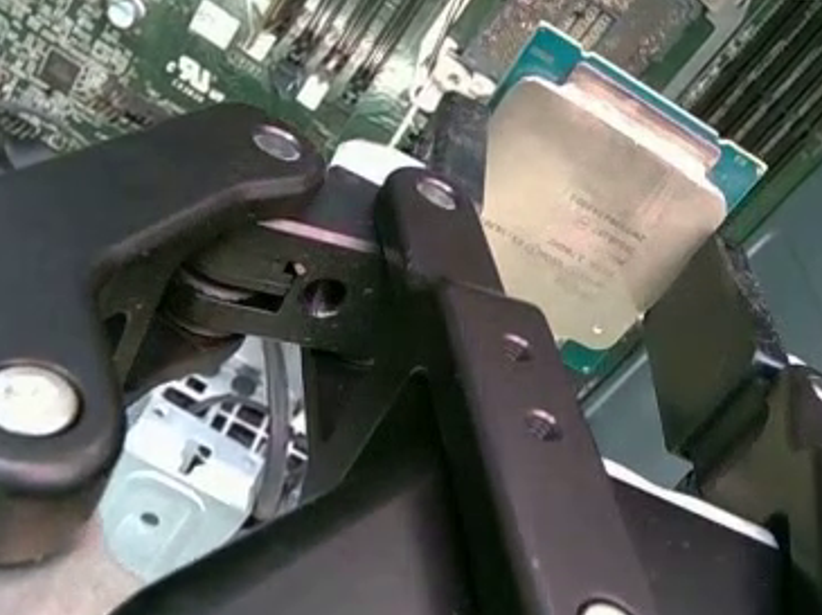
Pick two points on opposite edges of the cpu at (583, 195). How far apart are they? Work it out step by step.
Real span: about 4.3 cm
Edge pixels: (489, 115), (676, 274)
Span in the image = sqrt((676 - 489)^2 + (274 - 115)^2) = 245 px
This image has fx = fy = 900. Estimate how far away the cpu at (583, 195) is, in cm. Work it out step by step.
Distance from the camera = focal length * real span / span in the image = 900 * 4.3 / 245 = 15.8 cm
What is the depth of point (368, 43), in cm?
28.2
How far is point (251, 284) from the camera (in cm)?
10.1
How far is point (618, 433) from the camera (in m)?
0.319
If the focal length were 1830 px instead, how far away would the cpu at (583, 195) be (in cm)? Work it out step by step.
Distance from the camera = focal length * real span / span in the image = 1830 * 4.3 / 245 = 32.1 cm
